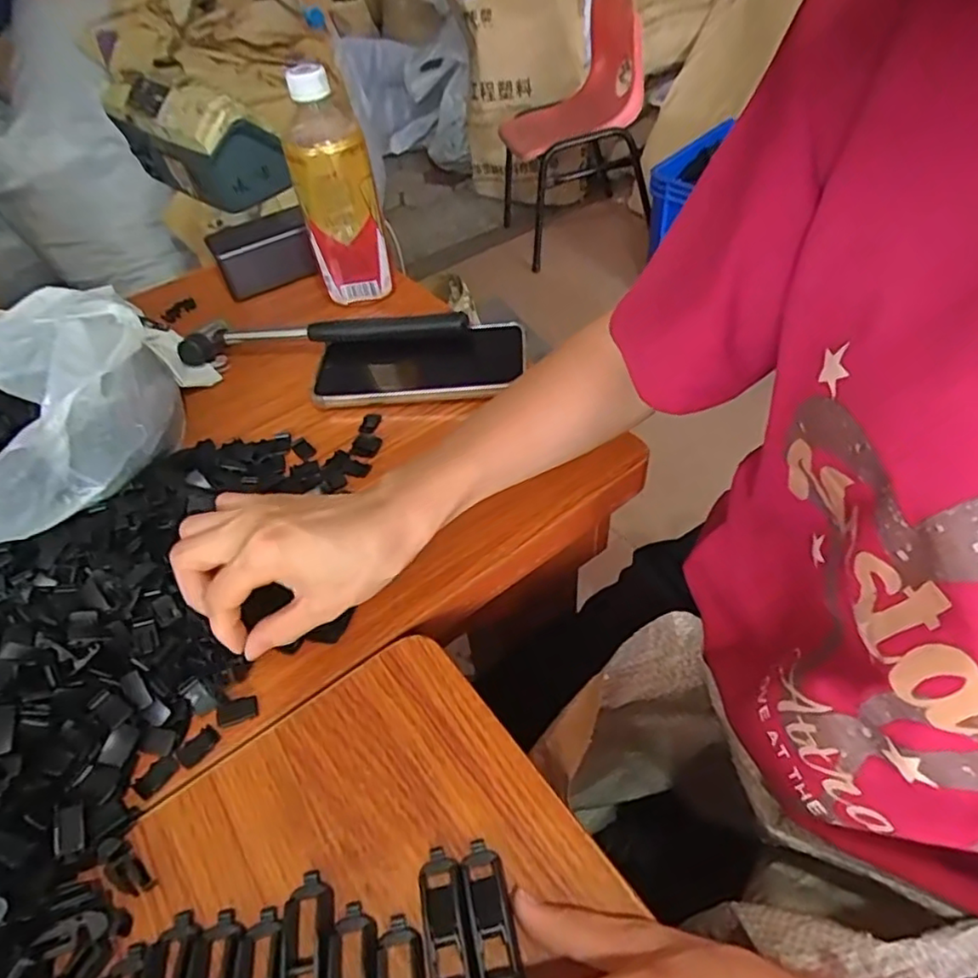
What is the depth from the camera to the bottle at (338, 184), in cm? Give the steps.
Opposite edges: (303, 63), (366, 303)
Actual size across the line of sight: about 21.5 cm
Size in the image = sqrt((366 - 303)^2 + (303 - 63)^2) = 248 px
Focal length: about 630 px
Depth = focal length * actual size / size in the image = 630 * 21.5 / 248 = 54.6 cm
